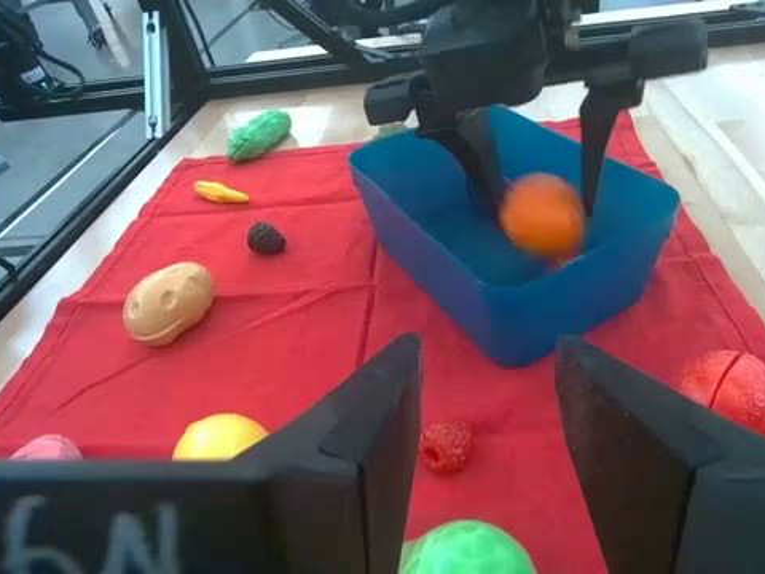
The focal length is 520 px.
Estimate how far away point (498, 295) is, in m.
0.24
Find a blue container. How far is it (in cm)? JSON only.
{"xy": [520, 302], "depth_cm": 24.7}
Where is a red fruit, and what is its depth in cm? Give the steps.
Pixel: (445, 440)
Opposite edges: (445, 423), (445, 472)
Size in the image = 472 − 423 = 49 px
Physical size ≈ 2.2 cm
Distance from the camera = focal length × physical size / size in the image = 520 × 2.2 / 49 = 23.3 cm
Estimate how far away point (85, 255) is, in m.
0.43
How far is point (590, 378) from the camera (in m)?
0.09
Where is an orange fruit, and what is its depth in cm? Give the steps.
Pixel: (541, 209)
Opposite edges: (499, 216), (584, 216)
Size in the image = 584 − 499 = 85 px
Physical size ≈ 5.3 cm
Distance from the camera = focal length × physical size / size in the image = 520 × 5.3 / 85 = 32.4 cm
